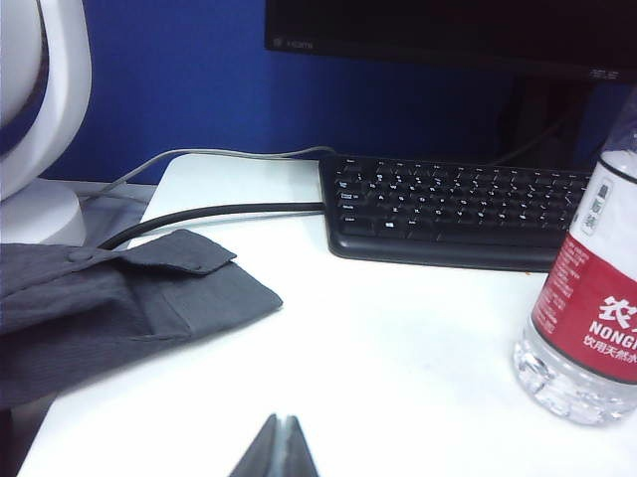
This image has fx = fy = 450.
Based on this photo, what's the distance between the spot at pixel (537, 207) and the folded grey cloth @ (109, 298)? A rough figure will do. 358 mm
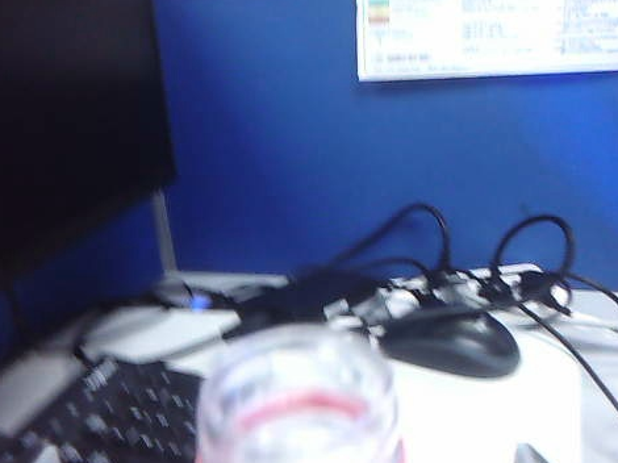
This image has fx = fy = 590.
Based on this photo, what's the distance between the spot at pixel (455, 212) and the mouse @ (454, 342)? A rough figure will do. 233 mm
